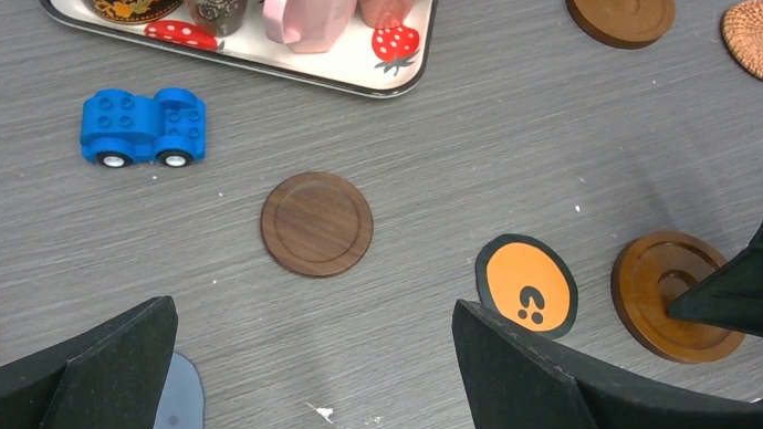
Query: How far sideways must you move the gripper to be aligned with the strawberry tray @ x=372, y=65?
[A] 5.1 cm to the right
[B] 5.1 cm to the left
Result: A
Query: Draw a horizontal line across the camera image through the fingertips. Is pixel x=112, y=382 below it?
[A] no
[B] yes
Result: B
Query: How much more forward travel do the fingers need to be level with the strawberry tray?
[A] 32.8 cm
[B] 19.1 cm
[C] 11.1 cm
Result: A
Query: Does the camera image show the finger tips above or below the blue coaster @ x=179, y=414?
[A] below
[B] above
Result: B
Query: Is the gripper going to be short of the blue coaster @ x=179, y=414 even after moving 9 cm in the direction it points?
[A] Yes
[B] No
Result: B
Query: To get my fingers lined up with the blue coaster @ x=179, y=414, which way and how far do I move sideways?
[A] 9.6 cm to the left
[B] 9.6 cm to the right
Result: A
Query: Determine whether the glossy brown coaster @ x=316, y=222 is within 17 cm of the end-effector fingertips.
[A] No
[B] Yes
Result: A
